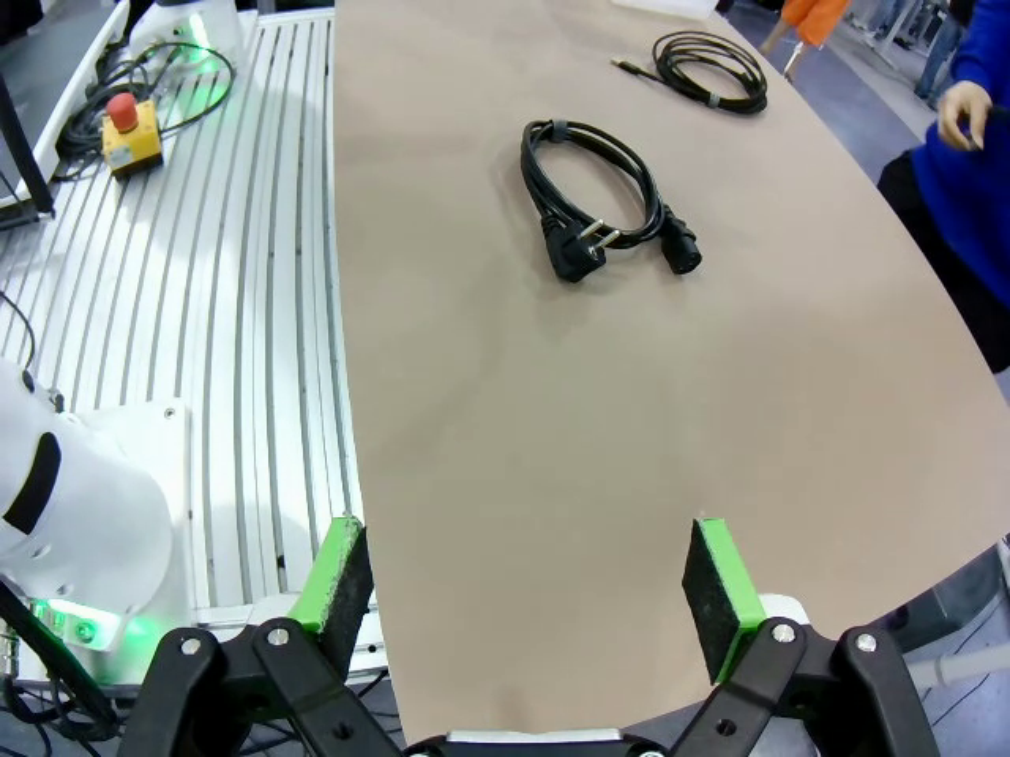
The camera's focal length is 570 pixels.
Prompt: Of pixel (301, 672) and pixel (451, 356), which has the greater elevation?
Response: Pixel (301, 672)

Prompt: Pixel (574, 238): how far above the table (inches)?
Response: 1.1 inches

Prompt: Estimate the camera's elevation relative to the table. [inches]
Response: 11.7 inches

